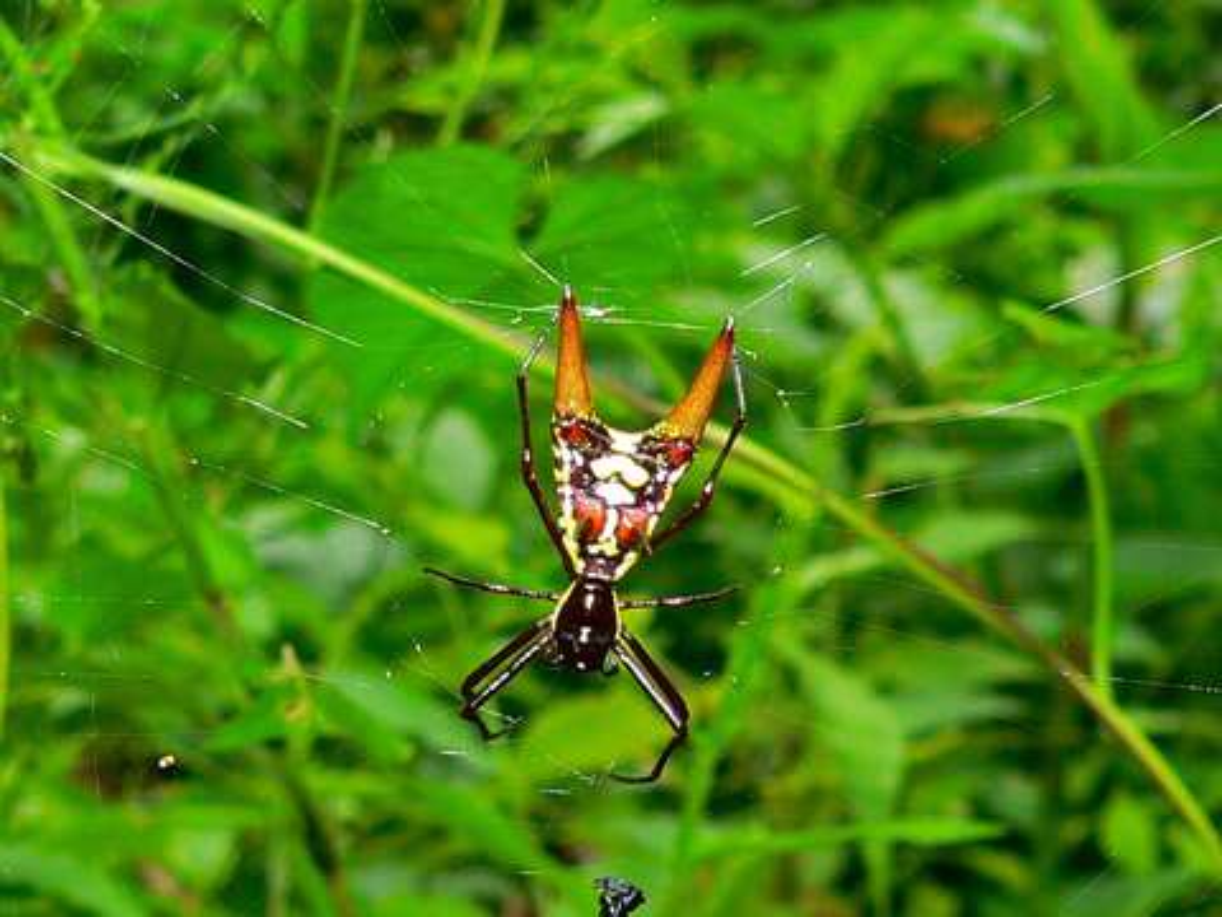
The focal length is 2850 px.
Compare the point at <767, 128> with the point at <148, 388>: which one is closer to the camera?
Should be the point at <148, 388>.

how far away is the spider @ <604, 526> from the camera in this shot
Depth: 134 millimetres.

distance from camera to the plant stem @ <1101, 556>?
The plant stem @ <1101, 556> sits about 147 millimetres away.

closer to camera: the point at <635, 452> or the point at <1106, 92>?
The point at <635, 452>.

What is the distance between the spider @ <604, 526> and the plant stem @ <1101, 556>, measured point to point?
29 millimetres

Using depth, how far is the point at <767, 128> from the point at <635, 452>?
Around 42 millimetres, point to point.

